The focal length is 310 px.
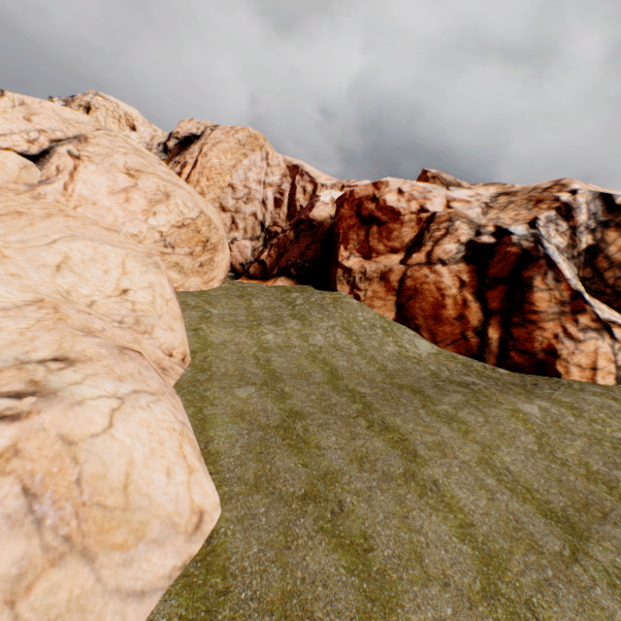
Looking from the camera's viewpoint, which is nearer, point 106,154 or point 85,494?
point 85,494

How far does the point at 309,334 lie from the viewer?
19812 millimetres

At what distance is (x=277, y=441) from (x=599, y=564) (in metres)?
8.73

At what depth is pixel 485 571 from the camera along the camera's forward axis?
7.01 m

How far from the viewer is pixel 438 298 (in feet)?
72.4

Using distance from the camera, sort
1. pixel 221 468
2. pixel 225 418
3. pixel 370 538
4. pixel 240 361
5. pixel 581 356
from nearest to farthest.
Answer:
1. pixel 370 538
2. pixel 221 468
3. pixel 225 418
4. pixel 240 361
5. pixel 581 356

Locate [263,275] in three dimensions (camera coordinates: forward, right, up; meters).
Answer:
(37.56, -5.69, 4.28)

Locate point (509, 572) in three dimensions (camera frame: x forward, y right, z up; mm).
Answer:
(7113, 4568, -6013)

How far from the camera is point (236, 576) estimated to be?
19.8 feet

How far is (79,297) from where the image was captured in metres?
11.2

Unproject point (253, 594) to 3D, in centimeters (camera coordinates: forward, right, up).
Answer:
(579, -106, -530)

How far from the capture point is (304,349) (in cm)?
1798

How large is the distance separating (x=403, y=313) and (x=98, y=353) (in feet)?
64.5

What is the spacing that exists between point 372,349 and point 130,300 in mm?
13461

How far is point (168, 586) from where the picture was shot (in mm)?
5730

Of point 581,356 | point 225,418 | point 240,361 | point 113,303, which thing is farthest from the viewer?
point 581,356

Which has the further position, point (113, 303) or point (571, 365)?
point (571, 365)

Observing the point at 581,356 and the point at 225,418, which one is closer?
the point at 225,418

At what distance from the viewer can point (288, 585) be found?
6.02m

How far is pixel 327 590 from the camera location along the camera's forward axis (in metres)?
6.03

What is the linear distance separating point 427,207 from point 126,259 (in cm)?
2223

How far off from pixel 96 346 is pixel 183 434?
3.37 metres

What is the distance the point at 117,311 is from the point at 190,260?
12112 millimetres
